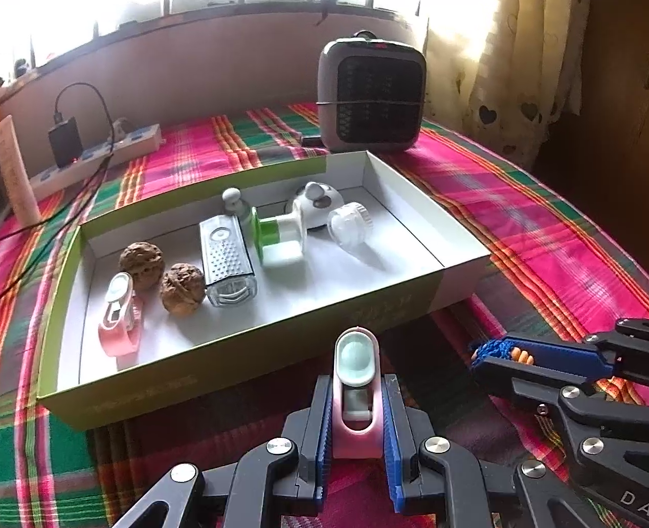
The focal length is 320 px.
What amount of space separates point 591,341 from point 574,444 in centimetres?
6.1

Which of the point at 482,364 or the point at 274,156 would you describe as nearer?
the point at 482,364

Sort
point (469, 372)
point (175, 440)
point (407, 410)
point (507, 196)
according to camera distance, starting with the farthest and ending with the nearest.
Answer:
point (507, 196), point (469, 372), point (175, 440), point (407, 410)

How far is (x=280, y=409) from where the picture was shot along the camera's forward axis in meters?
0.128

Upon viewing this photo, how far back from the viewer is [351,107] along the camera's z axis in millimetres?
299

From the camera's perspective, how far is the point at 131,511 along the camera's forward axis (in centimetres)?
4.6

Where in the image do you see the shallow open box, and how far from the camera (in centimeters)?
[264,350], 12.6 centimeters

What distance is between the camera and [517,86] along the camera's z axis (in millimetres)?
599

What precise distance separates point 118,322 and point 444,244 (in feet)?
0.638

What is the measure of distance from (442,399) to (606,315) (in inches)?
6.60

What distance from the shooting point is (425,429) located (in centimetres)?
8.0

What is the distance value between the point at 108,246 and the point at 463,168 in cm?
36.8

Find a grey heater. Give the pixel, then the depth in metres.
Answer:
[371,96], 0.294 metres

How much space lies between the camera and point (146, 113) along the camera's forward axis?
46.6 centimetres

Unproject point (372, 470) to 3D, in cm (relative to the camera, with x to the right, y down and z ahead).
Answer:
(1.8, 8.3, 10.7)

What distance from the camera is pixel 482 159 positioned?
14.66 inches

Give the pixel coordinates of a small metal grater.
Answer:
(227, 260)

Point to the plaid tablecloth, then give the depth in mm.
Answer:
(534, 223), 256 mm

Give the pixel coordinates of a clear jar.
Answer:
[349, 227]

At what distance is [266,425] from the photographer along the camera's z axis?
123 millimetres

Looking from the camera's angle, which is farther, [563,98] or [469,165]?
[563,98]

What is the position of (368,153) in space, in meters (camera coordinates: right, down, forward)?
(0.035, -0.092, 0.251)
